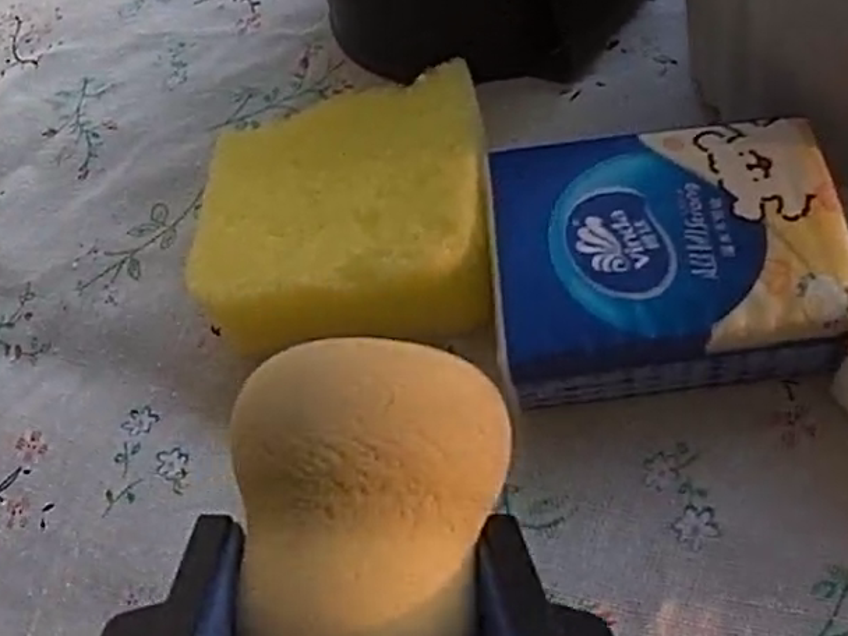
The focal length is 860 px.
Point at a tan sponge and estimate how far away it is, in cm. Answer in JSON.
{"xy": [364, 473], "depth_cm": 10.8}
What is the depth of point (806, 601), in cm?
14.0
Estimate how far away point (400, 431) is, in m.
0.108
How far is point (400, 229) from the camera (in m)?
0.175
